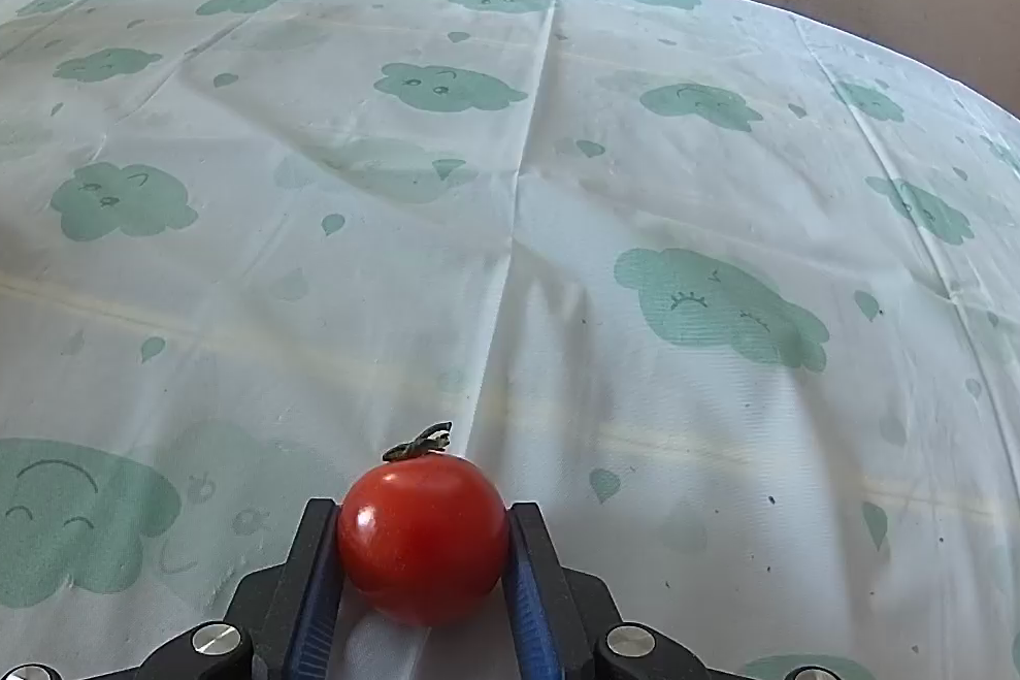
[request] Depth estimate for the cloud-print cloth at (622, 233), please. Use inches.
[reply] Approx. 7.6 inches
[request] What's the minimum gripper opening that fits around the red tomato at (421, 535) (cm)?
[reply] Approx. 3.0 centimetres
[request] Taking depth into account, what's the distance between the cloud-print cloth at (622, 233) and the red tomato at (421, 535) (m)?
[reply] Approx. 0.131 metres
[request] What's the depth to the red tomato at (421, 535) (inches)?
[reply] Approx. 4.0 inches
